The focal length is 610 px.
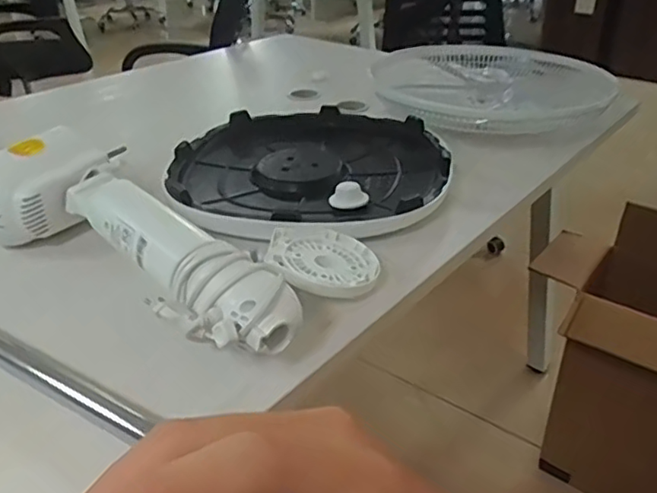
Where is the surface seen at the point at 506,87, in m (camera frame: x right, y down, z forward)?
(0.325, -0.290, 1.087)

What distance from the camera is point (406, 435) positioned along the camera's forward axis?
1.580 m

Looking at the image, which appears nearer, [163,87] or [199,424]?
[199,424]

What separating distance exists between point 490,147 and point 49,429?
31.43 inches

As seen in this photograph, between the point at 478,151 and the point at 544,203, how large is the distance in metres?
0.222

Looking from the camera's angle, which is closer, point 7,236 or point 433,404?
point 7,236

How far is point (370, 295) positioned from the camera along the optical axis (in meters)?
0.645

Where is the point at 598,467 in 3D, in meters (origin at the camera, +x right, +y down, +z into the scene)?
(0.570, 0.467, 1.249)

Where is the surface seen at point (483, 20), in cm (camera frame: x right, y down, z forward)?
(63.2, -92.5, 243.9)

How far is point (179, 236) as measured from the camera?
642 millimetres

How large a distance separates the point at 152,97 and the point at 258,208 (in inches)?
48.52

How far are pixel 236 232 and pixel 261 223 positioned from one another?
4.2cm

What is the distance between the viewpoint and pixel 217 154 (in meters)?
0.930

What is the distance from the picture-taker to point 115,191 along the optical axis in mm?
715

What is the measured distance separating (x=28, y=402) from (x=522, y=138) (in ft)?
2.670

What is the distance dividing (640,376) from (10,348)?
40.42 inches

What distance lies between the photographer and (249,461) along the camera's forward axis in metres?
0.137

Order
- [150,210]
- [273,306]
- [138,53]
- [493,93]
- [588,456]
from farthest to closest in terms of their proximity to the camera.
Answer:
[138,53]
[588,456]
[493,93]
[150,210]
[273,306]

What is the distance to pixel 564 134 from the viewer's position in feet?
3.297

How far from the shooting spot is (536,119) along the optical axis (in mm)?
929

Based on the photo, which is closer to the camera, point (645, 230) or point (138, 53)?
point (645, 230)

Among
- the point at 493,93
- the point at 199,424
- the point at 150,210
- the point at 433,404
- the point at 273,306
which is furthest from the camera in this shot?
the point at 433,404

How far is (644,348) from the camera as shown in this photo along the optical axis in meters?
1.005
